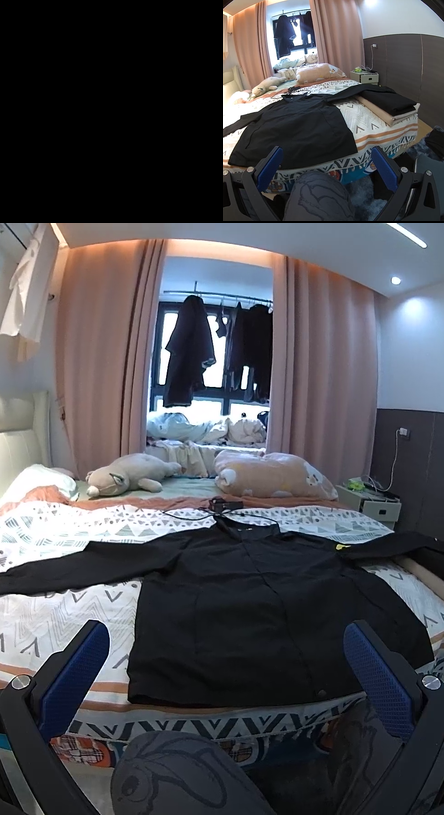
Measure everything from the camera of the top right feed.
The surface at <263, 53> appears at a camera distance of 1.30 meters.
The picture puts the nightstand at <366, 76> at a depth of 1.63 meters.
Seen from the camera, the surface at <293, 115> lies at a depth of 0.56 meters.
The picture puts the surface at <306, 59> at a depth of 2.05 meters.
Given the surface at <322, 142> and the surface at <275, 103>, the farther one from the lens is the surface at <275, 103>.
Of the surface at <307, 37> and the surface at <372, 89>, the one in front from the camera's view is the surface at <372, 89>.
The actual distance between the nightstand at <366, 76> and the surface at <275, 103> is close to 1.43 meters.
